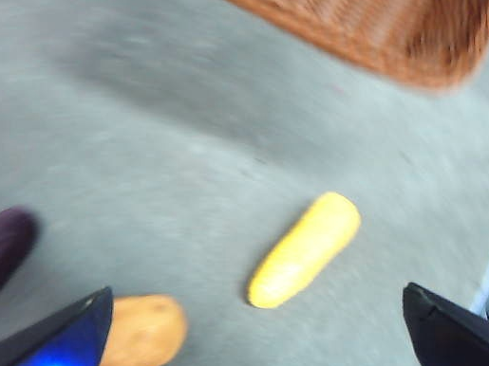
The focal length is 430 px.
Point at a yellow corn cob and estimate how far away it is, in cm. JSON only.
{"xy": [325, 229], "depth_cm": 38.3}
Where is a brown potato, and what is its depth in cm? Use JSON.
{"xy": [148, 330], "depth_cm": 30.5}
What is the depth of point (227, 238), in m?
0.411
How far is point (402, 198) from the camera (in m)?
0.453
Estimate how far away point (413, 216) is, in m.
0.441
